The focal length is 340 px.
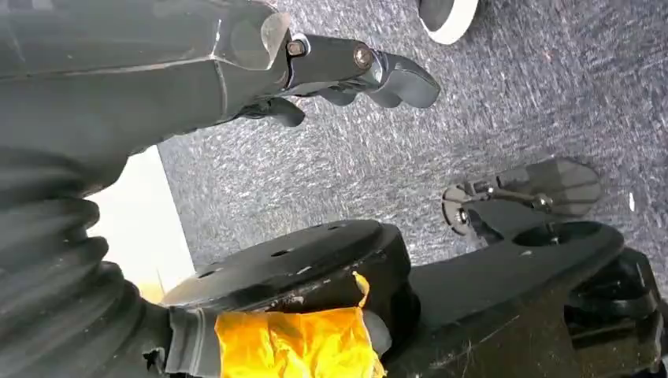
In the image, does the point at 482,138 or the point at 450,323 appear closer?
the point at 450,323

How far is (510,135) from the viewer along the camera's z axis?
212mm

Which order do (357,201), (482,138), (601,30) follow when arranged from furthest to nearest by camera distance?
(357,201), (482,138), (601,30)

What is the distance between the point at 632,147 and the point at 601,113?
2.3 centimetres

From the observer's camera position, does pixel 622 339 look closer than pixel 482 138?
Yes

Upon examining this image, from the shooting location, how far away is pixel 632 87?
168 mm

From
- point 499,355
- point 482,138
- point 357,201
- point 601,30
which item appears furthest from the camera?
point 357,201

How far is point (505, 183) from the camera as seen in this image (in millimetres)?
219

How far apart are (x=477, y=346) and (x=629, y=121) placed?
0.177 meters

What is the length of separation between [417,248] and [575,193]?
0.123 metres

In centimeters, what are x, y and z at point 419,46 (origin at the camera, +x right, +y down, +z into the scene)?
(5.3, -10.2, 23.2)

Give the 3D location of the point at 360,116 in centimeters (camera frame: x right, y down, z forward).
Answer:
(1.5, -6.5, 28.0)

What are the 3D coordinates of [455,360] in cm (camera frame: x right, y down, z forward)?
(2.1, 3.1, 6.3)

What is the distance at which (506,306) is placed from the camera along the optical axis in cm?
6.9

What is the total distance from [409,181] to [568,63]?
127 mm

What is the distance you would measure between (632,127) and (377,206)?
0.583ft

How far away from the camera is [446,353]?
63 millimetres

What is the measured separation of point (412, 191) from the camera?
0.270 meters

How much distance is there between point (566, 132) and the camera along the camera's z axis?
0.192m

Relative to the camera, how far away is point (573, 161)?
0.632 feet

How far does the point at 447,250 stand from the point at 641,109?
146mm

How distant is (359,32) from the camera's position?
0.258 m

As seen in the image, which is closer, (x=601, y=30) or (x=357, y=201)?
(x=601, y=30)
